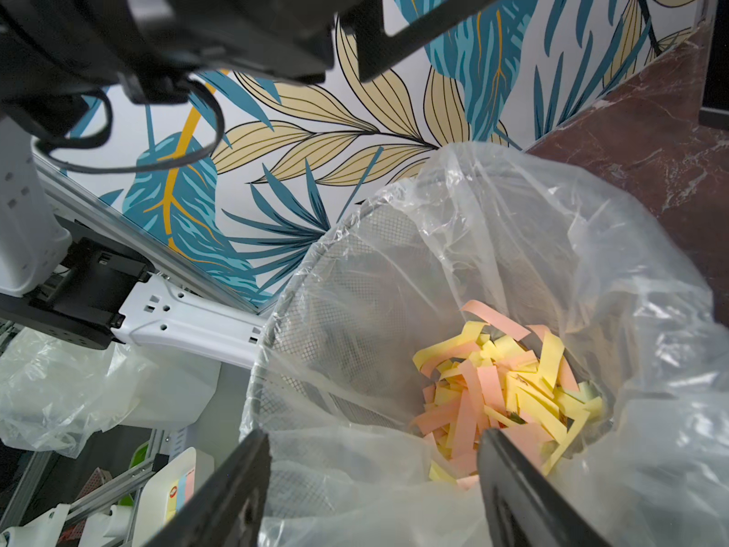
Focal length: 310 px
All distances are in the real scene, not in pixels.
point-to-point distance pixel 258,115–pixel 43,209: 315 mm
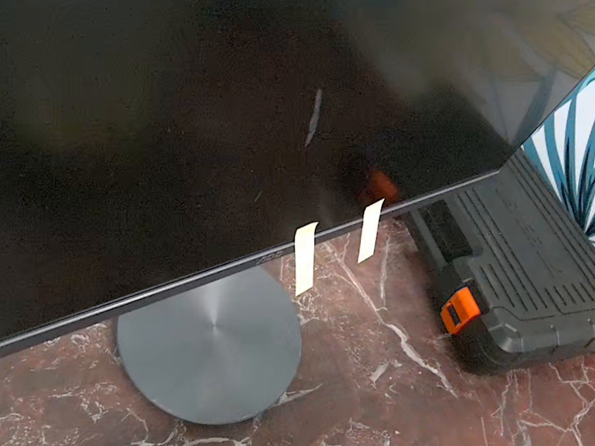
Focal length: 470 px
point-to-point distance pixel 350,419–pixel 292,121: 355 mm
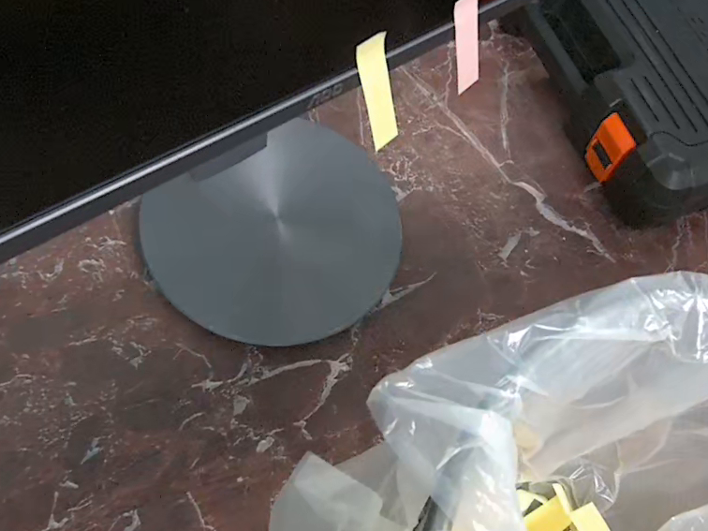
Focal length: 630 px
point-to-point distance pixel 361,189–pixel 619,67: 267 mm
